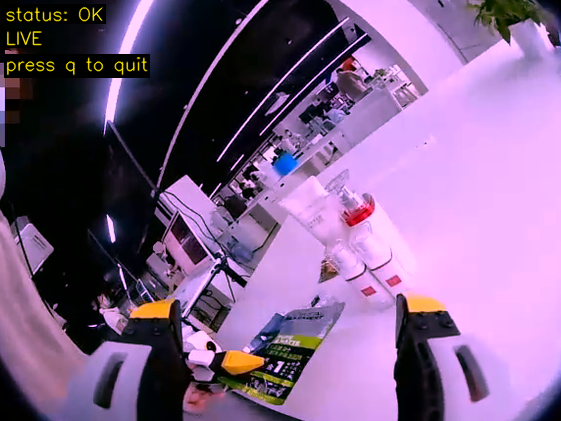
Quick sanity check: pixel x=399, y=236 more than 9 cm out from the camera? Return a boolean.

true

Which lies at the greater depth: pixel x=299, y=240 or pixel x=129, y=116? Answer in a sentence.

Pixel x=129, y=116 is the more distant one.

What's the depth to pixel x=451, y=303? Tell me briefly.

Approximately 14.6 cm.

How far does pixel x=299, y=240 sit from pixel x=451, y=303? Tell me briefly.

roughly 52.3 cm

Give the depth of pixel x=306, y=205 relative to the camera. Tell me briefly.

24.5 cm.

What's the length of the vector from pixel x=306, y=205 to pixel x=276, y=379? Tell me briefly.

Roughly 19.8 cm in a straight line.

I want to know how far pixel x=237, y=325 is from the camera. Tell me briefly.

About 50.5 cm.

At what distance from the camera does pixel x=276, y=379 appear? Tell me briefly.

Roughly 15.3 cm.

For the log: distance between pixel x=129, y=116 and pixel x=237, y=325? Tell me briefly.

~271.6 cm

